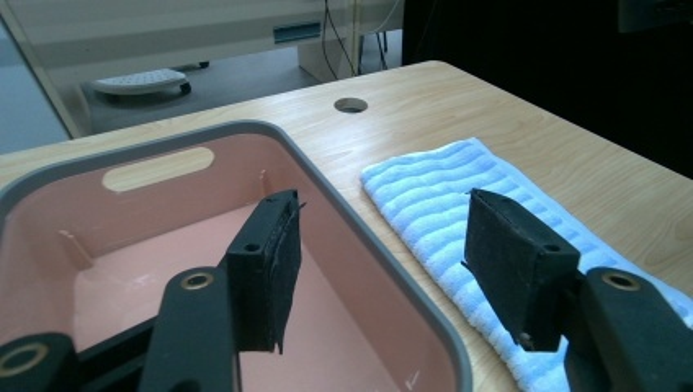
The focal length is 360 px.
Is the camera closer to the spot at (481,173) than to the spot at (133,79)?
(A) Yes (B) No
(A)
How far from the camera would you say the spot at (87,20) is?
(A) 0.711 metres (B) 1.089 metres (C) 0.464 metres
(B)
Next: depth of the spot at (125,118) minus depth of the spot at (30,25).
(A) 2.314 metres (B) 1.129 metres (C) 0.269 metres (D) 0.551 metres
(D)
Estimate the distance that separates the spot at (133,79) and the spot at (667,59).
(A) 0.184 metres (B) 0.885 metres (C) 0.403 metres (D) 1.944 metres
(D)
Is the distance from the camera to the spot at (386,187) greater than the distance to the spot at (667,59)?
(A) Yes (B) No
(B)
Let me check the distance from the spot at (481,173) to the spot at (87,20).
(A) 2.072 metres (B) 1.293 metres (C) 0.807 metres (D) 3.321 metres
(B)
